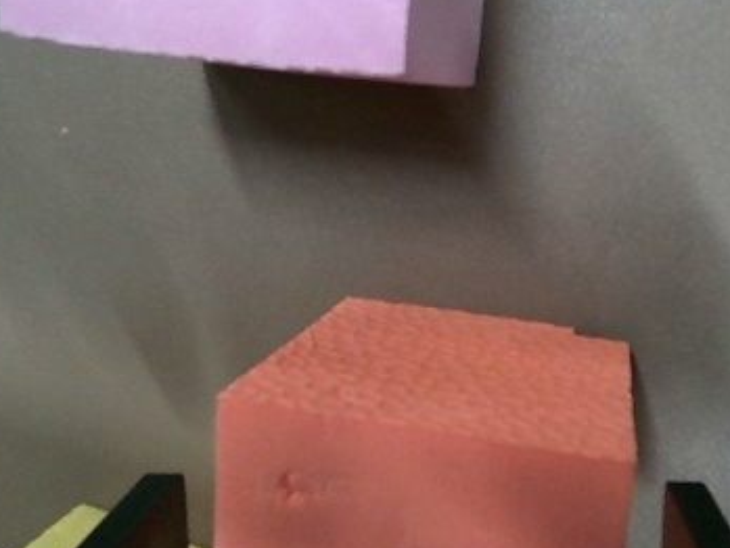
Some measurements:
Camera distance of the point at [534, 298]? Answer: About 16.4 cm from the camera.
Which is nearer to us in this shot, the point at [316, 448] or the point at [212, 341]? Answer: The point at [316, 448].
Determine whether the point at [88, 206] or the point at [697, 74] is closer to the camera. Answer: It looks like the point at [697, 74] is nearer.
Where along the depth axis is the point at [457, 15], counting from the camera? Answer: Its depth is about 13.1 cm.
How far off is the point at [93, 279] from whoever took this picture? Answer: Somewhere near 19.3 cm.
The point at [212, 341] and the point at [88, 206]: distance? Answer: Estimated: 4.1 cm.
